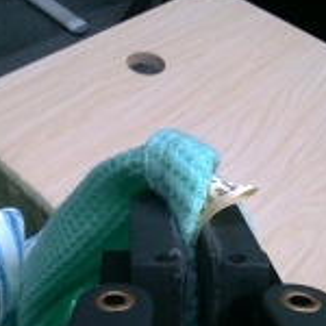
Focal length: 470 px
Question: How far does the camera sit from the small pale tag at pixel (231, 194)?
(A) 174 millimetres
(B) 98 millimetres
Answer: B

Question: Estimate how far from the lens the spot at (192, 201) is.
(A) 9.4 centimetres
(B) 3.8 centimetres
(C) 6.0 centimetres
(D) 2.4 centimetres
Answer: A

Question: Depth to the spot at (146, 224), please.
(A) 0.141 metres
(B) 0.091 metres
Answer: B

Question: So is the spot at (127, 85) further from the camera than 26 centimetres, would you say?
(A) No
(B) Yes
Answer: B

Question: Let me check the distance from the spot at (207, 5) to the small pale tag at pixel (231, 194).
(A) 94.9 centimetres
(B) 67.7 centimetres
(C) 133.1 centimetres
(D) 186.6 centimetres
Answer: B

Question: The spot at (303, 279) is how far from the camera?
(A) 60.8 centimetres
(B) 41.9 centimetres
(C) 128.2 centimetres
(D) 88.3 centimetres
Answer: B

